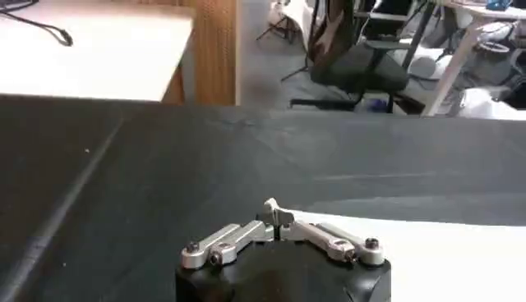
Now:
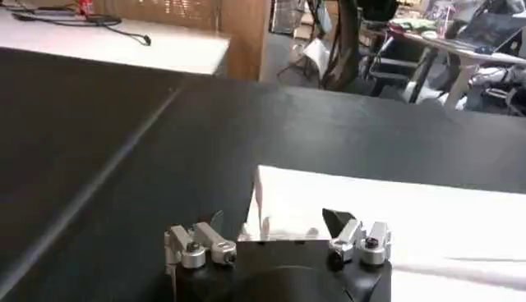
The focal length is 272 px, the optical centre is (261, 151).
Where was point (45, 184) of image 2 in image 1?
out of view
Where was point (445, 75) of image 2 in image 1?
[440, 31]
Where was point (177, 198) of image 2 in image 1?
out of view
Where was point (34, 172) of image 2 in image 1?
out of view
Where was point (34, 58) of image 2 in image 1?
out of view
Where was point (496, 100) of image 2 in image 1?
[495, 55]
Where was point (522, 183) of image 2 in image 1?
out of view
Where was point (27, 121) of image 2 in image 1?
out of view
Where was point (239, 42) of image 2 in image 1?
[206, 19]
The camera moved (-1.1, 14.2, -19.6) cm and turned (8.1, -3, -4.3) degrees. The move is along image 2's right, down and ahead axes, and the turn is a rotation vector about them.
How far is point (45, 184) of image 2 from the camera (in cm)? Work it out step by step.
Same point in image 1: out of view, so can't triangulate
Depth by eye ≈ 27.2 cm
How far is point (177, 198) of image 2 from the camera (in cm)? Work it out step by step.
Same point in image 1: out of view, so can't triangulate
Depth by eye ≈ 28.3 cm
